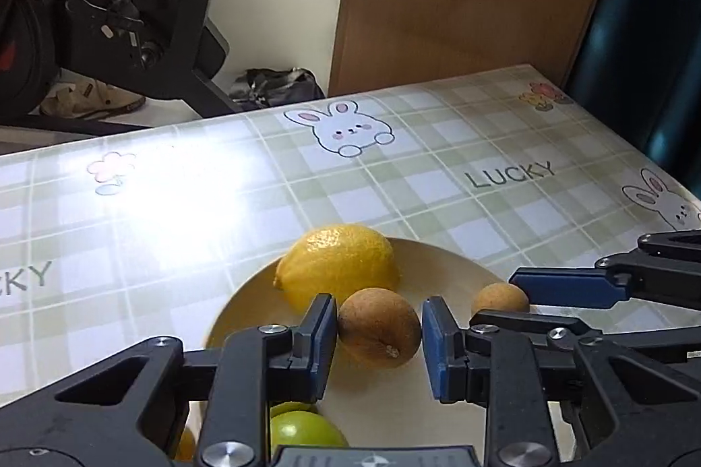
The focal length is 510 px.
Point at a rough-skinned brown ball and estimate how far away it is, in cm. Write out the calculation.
Position in the image: (380, 326)
Edge pixels: (379, 288), (379, 368)
Span in pixels = 368 − 288 = 80 px
Actual span ≈ 2.4 cm
Distance = focal length × actual span / span in pixels = 510 × 2.4 / 80 = 15.3 cm
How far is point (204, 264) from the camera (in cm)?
29.6
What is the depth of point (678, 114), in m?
0.513
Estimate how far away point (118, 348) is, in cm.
24.0
